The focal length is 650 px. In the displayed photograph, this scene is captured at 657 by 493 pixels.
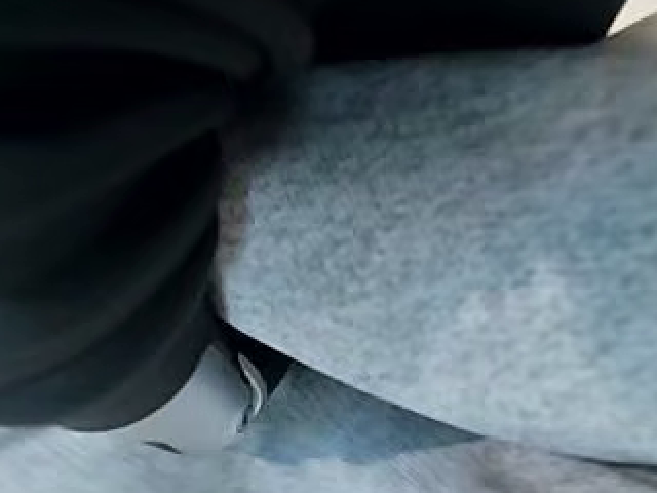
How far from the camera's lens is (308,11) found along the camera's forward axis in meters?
0.084

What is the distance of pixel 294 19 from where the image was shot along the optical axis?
3.26 inches

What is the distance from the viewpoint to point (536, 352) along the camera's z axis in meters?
0.085

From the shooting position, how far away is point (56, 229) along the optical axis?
74 millimetres

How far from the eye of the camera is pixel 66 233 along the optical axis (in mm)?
76

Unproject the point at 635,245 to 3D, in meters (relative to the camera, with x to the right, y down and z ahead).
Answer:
(0.042, 0.000, 0.090)

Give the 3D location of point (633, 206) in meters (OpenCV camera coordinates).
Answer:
(0.042, -0.005, 0.090)

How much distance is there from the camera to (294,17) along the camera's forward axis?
0.083 m

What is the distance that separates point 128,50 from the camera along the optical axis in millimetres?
70

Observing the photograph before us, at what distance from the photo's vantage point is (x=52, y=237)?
0.244 ft

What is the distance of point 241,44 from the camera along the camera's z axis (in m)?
0.079
